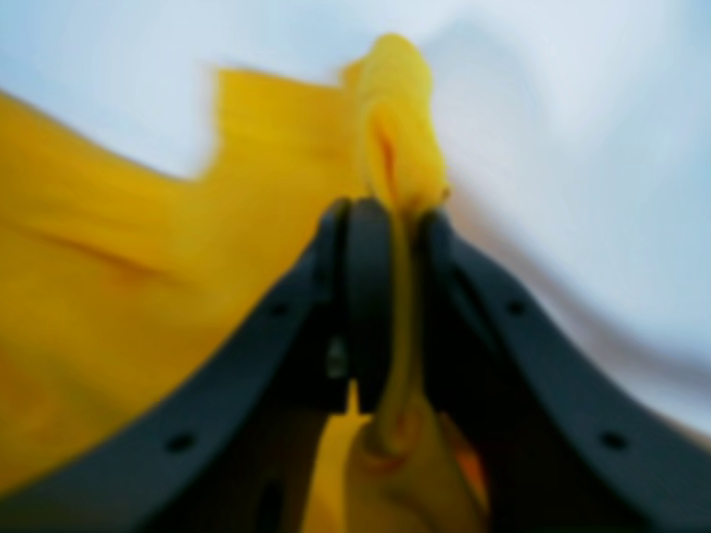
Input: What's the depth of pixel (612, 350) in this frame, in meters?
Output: approx. 0.144 meters
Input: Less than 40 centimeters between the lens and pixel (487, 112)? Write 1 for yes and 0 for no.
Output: 1
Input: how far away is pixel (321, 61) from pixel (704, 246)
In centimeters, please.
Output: approx. 13.6 centimeters
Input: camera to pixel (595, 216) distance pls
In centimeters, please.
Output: approx. 14.3 centimeters
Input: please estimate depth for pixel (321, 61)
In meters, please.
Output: approx. 0.180 meters
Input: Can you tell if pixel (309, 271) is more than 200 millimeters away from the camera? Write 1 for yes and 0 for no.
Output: 0
